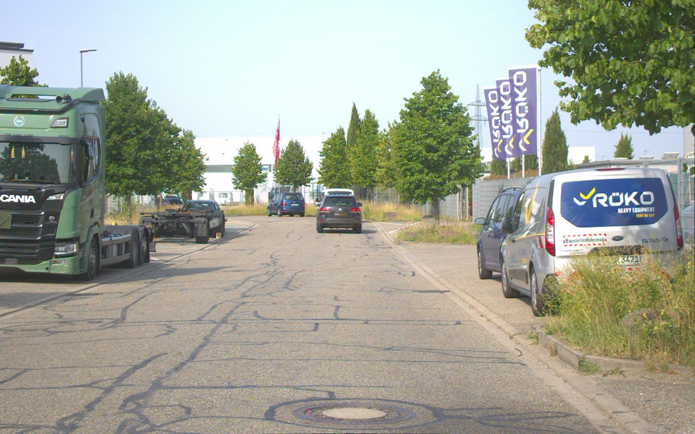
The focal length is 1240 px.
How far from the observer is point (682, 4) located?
33.5ft

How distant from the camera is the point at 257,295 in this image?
19.4 m

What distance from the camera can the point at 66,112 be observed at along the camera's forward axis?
77.6ft

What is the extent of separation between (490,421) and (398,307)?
30.0 feet

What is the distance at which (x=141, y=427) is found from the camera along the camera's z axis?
8.07 m

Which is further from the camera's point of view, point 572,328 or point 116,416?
point 572,328

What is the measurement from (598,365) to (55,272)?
49.5ft

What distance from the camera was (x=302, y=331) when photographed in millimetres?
14023

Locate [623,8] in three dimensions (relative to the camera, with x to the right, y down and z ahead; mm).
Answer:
(2713, -1976, 12068)

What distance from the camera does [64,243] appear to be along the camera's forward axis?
76.8 ft

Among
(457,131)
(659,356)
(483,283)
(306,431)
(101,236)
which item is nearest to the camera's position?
(306,431)

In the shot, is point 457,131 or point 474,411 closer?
point 474,411

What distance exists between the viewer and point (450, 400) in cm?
928

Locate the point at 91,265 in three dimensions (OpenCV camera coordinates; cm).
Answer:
(-490, 101, 2390)

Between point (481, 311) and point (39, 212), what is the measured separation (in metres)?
9.95

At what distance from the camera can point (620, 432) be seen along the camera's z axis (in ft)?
26.6

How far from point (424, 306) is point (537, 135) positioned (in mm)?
26253

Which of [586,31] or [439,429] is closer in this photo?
[439,429]

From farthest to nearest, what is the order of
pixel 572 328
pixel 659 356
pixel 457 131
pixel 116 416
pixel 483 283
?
pixel 457 131
pixel 483 283
pixel 572 328
pixel 659 356
pixel 116 416

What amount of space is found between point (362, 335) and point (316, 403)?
4.72m

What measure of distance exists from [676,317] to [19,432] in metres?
5.37

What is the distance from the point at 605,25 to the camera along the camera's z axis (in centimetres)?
1026

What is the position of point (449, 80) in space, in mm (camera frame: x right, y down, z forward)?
(3610, -4559, 43016)
